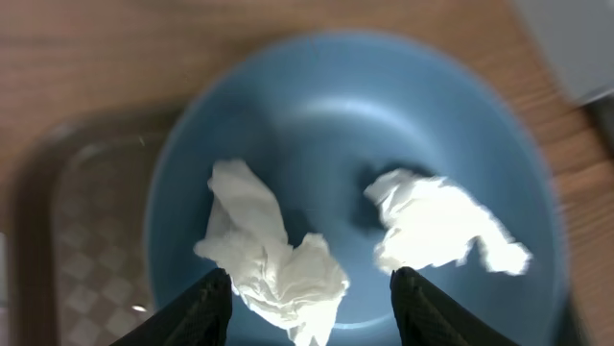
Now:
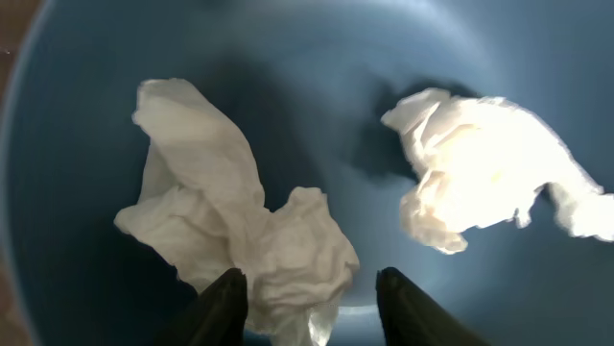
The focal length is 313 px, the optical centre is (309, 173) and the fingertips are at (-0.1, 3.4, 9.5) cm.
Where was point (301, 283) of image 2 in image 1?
[313, 295]
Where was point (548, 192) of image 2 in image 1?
[477, 242]
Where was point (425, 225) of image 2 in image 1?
[389, 264]
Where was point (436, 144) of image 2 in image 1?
[397, 210]
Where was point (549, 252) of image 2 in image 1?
[478, 284]
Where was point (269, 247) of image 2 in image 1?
[292, 271]
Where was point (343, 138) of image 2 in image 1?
[338, 202]
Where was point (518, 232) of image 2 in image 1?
[459, 269]
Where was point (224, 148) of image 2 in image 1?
[263, 207]
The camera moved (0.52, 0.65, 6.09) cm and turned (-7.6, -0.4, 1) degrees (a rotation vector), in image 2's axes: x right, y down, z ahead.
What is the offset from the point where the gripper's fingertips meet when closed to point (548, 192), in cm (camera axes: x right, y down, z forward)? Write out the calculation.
Match in image 1: (477, 242)
Lens distortion: small
Without the rotation = (477, 242) rotated by (7.6, 0.4, -1) degrees = (477, 197)
Shift in x = 477 − 548 = -71 px
Pixels from centre = 477 − 309 = 168 px
Depth = (focal length × move right − pixels from centre × move ahead) ÷ shift = (313 × 0.52 − 168 × 6.09) ÷ (-71) = (162.76 − 1023.12) ÷ (-71) = -860.36 ÷ (-71) = 12.1 cm
Right of the camera ≈ 9.4 cm
Down from the camera ≈ 0.7 cm
From the fingertips = (right, down, depth) − fingertips = (9.4, 0.7, 12.1) − (-0.1, 3.4, 9.5) = (9.5, -2.7, 2.6) cm
Would closing now pinch that exact spot? no
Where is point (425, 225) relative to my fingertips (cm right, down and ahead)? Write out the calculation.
Match in image 1: (389, 264)
Lens distortion: small
Without the rotation = (389, 264) rotated by (7.6, 0.4, -1) degrees = (390, 219)
Shift in x = 390 − 425 = -35 px
Pixels from centre = 390 − 309 = 81 px
Depth = (focal length × move right − pixels from centre × move ahead) ÷ shift = (313 × 0.52 − 81 × 6.09) ÷ (-35) = (162.76 − 493.29) ÷ (-35) = -330.53 ÷ (-35) = 9.4 cm
Right of the camera = (x − centre x) × depth ÷ focal length = (425 − 309) × 9.4 ÷ 313 = 3.5 cm
Down from the camera = (y − centre y) × depth ÷ focal length = (225 − 173) × 9.4 ÷ 313 = 1.6 cm
From the fingertips = (right, down, depth) − fingertips = (3.5, 1.6, 9.4) − (-0.1, 3.4, 9.5) = (3.6, -1.8, -0.1) cm
Would closing now pinch that exact spot? maybe
